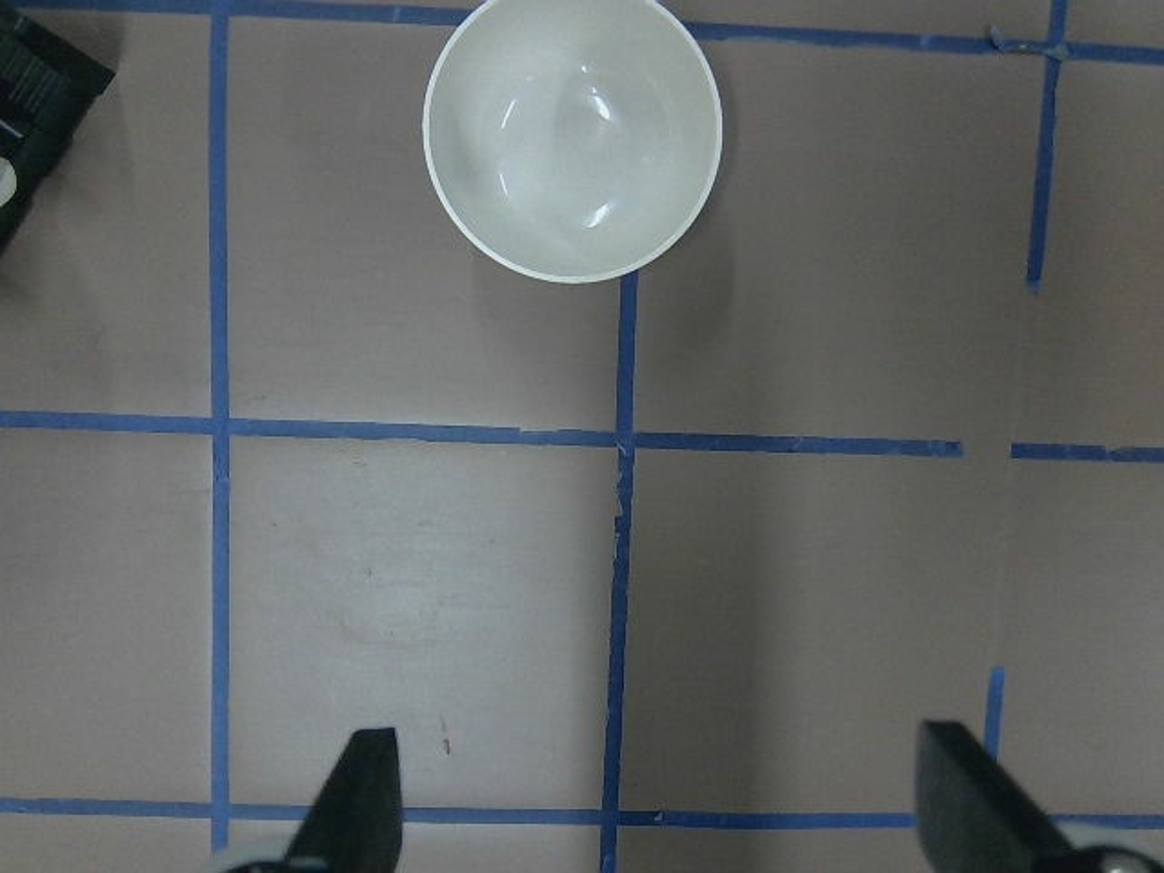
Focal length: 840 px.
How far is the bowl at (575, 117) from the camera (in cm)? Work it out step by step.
Actual size: about 15.6 cm
Opposite edges: (424, 140), (721, 140)
Size in the image = 721 - 424 = 297 px
Depth = focal length * actual size / size in the image = 840 * 15.6 / 297 = 44.1 cm
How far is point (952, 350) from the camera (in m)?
0.508
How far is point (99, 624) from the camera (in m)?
0.506
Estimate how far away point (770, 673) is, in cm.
52.4
